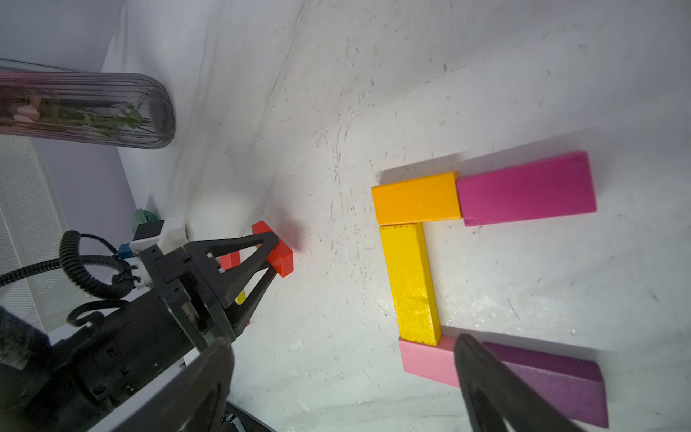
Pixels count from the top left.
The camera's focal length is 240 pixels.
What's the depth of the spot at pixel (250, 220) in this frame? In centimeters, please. 31.8
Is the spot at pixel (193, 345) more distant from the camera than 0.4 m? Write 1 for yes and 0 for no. 0
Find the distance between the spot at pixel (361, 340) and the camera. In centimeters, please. 24.8
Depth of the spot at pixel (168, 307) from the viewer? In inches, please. 6.5
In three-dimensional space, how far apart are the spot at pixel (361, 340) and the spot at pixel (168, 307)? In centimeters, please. 17.3
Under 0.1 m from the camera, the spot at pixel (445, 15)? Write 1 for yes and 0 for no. 0
